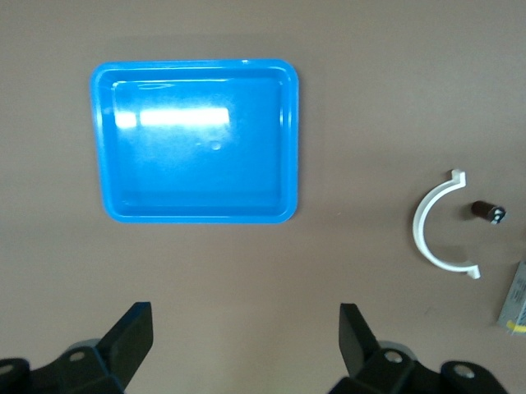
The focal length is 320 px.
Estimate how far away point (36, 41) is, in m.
0.52
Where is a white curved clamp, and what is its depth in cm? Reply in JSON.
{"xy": [457, 182], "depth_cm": 52.8}
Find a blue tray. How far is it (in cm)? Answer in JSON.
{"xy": [196, 135], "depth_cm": 54.4}
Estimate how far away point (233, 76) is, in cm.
51.6
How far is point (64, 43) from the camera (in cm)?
51.9
